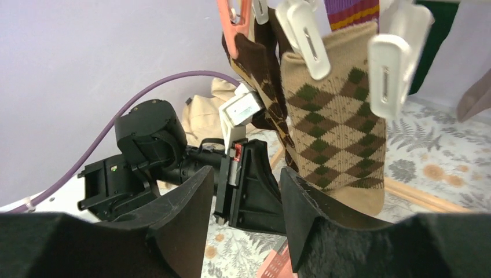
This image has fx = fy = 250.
To bring the camera into contact with one of the white clip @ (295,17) or the brown-yellow argyle sock @ (256,65), which needs less travel?
the white clip
Which fits the blank to make this false, closer to or farther from: 'the white clip is ___ the camera than the brown-yellow argyle sock @ (256,65)'?
farther from
